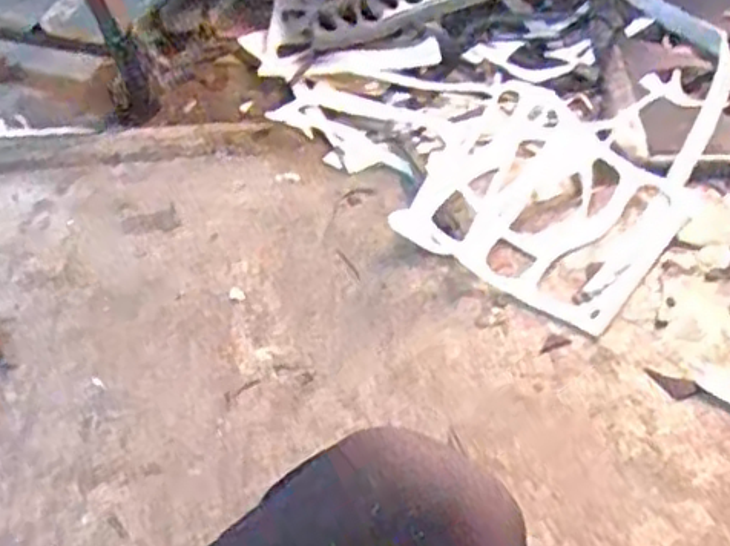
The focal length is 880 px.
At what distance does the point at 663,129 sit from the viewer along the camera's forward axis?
3.621 feet

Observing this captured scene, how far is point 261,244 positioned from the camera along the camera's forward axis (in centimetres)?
103.1

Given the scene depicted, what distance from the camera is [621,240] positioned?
1.00 meters

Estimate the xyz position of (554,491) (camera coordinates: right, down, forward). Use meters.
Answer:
(0.173, 0.200, 0.812)

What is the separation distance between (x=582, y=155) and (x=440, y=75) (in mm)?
273

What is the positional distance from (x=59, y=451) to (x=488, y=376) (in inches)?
16.77

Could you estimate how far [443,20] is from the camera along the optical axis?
130.4cm

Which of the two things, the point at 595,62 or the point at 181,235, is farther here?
the point at 595,62

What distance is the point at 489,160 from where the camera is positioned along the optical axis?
1.08 m

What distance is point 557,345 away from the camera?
895 millimetres

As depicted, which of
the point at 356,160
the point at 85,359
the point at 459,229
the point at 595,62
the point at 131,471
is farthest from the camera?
the point at 595,62

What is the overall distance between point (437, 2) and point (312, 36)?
8.02 inches

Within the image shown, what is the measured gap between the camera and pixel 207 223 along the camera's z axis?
3.479 feet

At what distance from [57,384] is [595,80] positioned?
799mm

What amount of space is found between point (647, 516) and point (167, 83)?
87.6 cm

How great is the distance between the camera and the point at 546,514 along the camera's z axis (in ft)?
2.62

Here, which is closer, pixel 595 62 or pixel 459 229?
pixel 459 229

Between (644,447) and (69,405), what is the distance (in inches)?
22.04

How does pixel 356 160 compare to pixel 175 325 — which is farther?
pixel 356 160

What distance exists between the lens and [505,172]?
3.495 feet

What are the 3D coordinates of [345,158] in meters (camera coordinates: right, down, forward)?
(-0.025, -0.146, 1.120)

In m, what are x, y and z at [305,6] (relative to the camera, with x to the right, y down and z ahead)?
(-0.093, -0.419, 1.370)

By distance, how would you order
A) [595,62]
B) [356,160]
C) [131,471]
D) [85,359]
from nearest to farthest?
[131,471]
[85,359]
[356,160]
[595,62]
